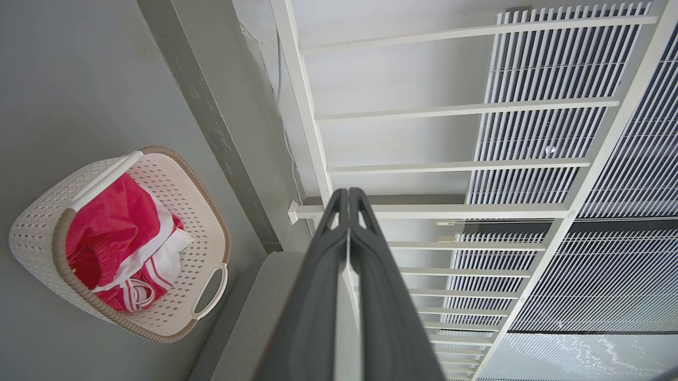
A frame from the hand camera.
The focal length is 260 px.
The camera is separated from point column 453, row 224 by one hundred three centimetres.
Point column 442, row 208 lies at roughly ninety-one centimetres from the camera.
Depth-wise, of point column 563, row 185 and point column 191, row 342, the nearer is point column 191, row 342.
